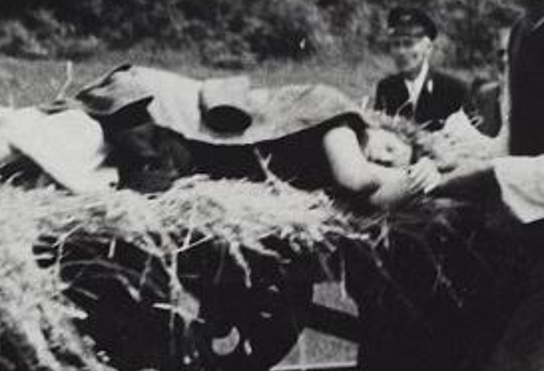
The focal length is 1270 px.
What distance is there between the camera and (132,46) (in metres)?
9.01

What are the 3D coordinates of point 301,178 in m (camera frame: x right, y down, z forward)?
(0.10, -0.02, 4.32)

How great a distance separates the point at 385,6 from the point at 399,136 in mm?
5354

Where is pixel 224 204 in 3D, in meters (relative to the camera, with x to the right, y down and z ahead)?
(-0.15, 0.06, 3.93)

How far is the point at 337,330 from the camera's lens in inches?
179

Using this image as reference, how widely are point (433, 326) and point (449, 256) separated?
312 millimetres

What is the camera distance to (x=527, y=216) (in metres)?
3.88

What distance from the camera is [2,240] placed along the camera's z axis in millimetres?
3636

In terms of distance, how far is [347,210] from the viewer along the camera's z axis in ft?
13.4

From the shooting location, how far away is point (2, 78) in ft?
26.4

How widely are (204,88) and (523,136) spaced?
1096 millimetres

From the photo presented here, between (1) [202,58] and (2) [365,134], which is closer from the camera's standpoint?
(2) [365,134]

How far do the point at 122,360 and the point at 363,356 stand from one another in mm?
952

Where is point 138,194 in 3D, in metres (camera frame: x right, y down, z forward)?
(-0.41, 0.03, 3.95)

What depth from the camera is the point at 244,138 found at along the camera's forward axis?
4.25 meters

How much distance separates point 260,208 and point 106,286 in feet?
1.85

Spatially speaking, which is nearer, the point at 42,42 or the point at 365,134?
the point at 365,134

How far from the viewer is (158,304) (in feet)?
12.4

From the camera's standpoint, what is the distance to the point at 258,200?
13.0ft

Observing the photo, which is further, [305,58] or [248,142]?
[305,58]

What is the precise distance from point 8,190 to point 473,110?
240 cm
